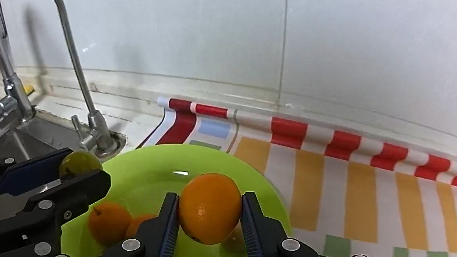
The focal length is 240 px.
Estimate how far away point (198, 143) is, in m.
0.307
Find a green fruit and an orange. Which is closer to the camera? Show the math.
Green fruit: pixel (78, 162), depth: about 13.1 cm
Orange: pixel (209, 206), depth: about 10.4 cm
Compare the depths: 10.4 < 13.1
Closer: orange
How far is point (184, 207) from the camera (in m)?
0.108
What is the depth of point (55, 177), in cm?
13.4
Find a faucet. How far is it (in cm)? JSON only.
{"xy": [98, 137], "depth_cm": 30.2}
